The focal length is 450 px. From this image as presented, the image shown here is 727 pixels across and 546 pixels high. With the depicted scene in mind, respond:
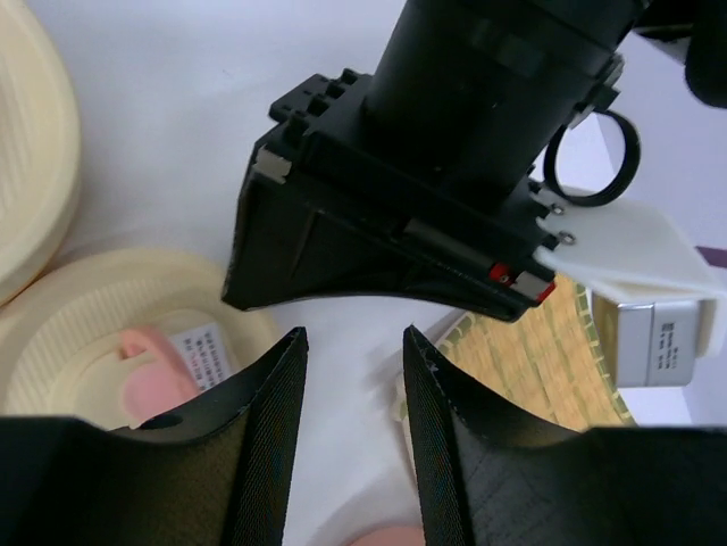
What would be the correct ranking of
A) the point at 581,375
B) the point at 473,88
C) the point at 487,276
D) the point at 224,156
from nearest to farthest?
the point at 473,88 → the point at 487,276 → the point at 224,156 → the point at 581,375

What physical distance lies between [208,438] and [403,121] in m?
0.09

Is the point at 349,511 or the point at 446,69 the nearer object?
the point at 446,69

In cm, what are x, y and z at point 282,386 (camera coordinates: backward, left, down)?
(-10.0, 1.8, 2.5)

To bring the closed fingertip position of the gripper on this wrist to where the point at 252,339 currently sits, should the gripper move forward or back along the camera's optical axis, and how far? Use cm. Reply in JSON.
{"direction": "forward", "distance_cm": 5.1}

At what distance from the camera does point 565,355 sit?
1.139 feet

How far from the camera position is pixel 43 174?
0.401ft

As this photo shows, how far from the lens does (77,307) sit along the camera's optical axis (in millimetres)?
163

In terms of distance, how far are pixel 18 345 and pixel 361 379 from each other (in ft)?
0.51

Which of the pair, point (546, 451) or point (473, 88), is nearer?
point (546, 451)

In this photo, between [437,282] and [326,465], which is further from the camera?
[326,465]

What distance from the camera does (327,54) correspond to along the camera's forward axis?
0.843 ft

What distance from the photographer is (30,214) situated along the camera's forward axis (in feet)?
0.39

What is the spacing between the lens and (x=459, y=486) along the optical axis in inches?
2.63

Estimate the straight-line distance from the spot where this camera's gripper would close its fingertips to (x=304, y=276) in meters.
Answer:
0.03

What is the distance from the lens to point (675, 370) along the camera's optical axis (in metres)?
0.14

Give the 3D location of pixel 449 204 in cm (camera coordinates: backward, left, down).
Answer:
(-11.9, -2.3, -1.9)

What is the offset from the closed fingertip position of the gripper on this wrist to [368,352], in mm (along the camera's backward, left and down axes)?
(-102, -7, 22)

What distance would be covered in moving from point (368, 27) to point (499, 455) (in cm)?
28.9

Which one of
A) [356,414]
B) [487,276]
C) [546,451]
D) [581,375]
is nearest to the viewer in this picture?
[546,451]

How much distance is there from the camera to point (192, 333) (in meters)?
0.18

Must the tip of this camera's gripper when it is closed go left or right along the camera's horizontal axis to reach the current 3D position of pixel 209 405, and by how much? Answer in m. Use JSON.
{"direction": "left", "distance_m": 0.025}

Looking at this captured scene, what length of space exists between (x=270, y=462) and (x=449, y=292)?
82 mm

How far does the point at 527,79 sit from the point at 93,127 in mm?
172

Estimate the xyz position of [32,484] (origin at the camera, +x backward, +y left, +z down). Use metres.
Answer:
(-0.031, 0.023, 0.015)

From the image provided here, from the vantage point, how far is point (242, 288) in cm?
18.1

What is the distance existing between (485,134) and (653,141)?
0.41 m
